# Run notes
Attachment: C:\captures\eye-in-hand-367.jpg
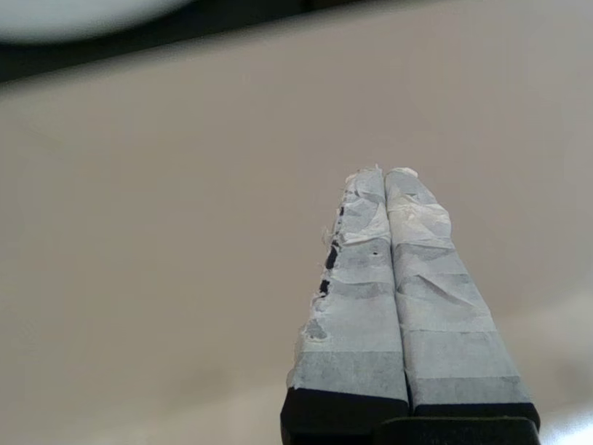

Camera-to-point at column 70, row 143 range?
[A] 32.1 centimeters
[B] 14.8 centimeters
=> A
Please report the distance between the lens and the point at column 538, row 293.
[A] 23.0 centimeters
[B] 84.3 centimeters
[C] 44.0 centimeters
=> A
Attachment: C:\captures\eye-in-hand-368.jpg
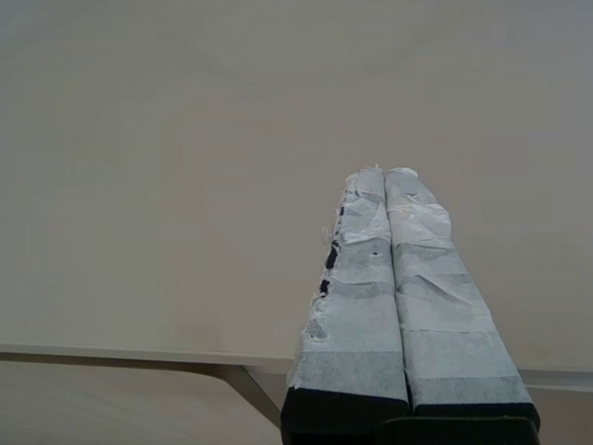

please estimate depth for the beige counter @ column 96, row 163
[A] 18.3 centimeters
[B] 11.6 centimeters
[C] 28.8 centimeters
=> C
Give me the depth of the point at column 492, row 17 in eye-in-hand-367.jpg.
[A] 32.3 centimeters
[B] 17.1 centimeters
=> A
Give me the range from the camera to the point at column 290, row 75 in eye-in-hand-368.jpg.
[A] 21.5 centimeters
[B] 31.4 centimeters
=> B
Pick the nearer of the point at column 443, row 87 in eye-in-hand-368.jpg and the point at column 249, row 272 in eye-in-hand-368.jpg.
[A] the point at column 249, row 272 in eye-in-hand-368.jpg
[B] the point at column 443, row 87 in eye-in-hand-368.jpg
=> A
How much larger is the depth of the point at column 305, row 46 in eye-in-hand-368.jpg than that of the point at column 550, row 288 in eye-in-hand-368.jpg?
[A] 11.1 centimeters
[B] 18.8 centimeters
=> A
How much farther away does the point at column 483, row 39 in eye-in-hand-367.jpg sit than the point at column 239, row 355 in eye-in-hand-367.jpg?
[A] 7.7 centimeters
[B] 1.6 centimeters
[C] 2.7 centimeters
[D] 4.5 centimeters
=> A
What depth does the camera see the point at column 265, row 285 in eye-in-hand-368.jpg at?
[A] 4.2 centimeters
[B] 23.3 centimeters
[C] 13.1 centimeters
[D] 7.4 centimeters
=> B
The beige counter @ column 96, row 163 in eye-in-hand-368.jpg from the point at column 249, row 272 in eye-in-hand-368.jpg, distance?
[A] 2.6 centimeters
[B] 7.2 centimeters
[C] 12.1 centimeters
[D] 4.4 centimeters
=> C
